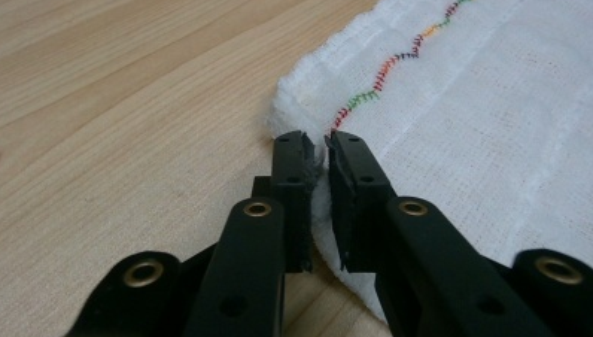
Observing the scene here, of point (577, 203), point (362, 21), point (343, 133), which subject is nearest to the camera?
point (343, 133)

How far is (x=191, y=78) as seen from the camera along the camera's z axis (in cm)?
12.9

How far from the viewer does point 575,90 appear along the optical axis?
15.0 cm

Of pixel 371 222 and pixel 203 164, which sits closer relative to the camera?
pixel 371 222

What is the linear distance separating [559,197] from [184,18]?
0.171 m

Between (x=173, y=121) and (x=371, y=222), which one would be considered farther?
(x=173, y=121)

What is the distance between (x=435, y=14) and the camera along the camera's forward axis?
16.6cm

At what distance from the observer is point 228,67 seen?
0.440ft

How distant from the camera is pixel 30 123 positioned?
112mm

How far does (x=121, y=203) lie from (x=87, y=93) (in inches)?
1.94

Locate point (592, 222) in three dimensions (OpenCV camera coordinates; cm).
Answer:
(10.8, 2.0, 11.8)

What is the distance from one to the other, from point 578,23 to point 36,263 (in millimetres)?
266

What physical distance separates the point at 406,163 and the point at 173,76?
0.316 feet

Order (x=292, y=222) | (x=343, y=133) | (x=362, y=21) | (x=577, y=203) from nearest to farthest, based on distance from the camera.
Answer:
(x=292, y=222), (x=343, y=133), (x=577, y=203), (x=362, y=21)

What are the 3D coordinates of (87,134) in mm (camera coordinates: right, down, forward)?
(-74, -12, 113)

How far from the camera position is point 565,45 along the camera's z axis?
16.5 centimetres

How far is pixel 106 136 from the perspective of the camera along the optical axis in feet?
0.371

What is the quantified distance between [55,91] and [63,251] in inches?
2.46

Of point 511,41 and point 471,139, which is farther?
point 511,41

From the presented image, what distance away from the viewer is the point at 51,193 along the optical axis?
0.102 meters

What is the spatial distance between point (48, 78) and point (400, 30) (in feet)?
0.500

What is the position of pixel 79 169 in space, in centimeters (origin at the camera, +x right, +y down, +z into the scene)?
(-7.2, 0.0, 10.7)

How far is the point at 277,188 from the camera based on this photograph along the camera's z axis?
7.6cm
